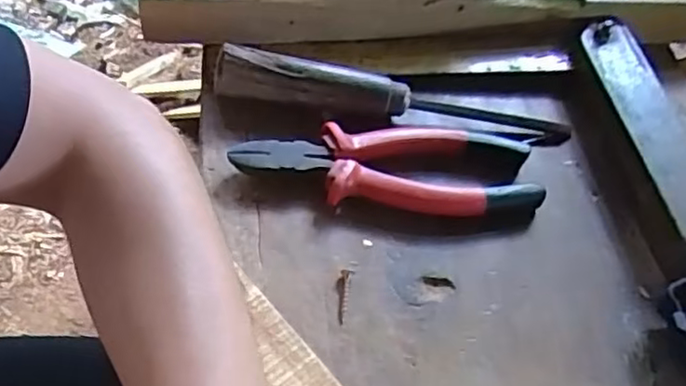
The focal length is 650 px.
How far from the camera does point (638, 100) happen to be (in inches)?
17.99

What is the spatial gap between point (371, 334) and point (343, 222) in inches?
2.76

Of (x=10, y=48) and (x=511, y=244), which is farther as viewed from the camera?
(x=511, y=244)

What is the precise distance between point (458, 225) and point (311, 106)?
0.119 metres

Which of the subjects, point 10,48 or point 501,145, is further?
point 501,145

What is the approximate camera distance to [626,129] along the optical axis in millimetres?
442

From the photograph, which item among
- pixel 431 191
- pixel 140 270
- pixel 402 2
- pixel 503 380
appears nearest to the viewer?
pixel 140 270

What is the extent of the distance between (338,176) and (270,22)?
5.37 inches

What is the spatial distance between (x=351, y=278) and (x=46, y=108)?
0.603 ft

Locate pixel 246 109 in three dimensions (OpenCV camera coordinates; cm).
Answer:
(-6.5, -5.5, 42.9)

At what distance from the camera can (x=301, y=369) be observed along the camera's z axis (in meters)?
0.324

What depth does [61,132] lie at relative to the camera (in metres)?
0.280

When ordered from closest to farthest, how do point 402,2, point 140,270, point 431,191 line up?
point 140,270, point 431,191, point 402,2

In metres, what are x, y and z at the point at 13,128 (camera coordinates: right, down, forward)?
(-0.149, -0.030, 0.276)

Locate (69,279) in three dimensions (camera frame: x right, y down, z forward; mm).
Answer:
(-503, 158, 1130)

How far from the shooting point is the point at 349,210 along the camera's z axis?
0.390 meters

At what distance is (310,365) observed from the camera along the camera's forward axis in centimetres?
32.7

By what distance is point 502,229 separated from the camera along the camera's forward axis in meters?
0.404

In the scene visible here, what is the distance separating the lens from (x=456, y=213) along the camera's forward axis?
1.313 ft

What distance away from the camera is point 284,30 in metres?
0.461

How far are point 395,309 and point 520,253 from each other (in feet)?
0.285

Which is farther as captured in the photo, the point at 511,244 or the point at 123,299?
the point at 511,244

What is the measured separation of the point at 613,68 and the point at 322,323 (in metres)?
0.275
